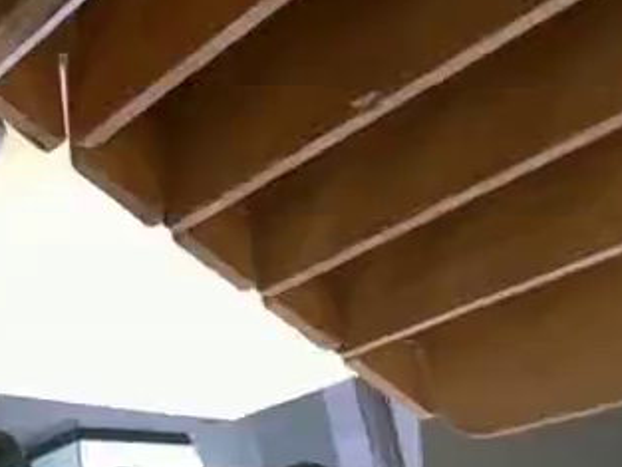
Input: Could you work out the distance between the spot at pixel (x=279, y=140) and the spot at pixel (x=607, y=60), in centimeters? Leave out the unit.
Output: 5.2
Input: Could you work out the distance between the spot at pixel (x=217, y=106) and the spot at pixel (x=126, y=72), in centimeters? Leave out the unit.
Output: 2.5
Input: Could you work out the distance between the spot at pixel (x=448, y=130) and the spot at pixel (x=155, y=307), in centimeters? Leave out the unit.
Output: 33.6
Input: In this picture, how far from the camera is the spot at pixel (x=607, y=60), in centimeters? Leave out the unit.
Output: 14.8
Input: how far away is the spot at pixel (x=126, y=72) from the camera in this shot
[centimeters] Leave out the unit.
Output: 14.5
Input: The spot at pixel (x=448, y=130) and the spot at pixel (x=155, y=307): which one is nearer to the camera?
Output: spot at pixel (x=448, y=130)
Input: Camera-to-spot at pixel (x=217, y=106) range, in centimeters? Leave out the unit.
Output: 16.6
Input: Say the depth of the spot at pixel (x=279, y=140). [centimeters] Leave out the unit.
Output: 15.3
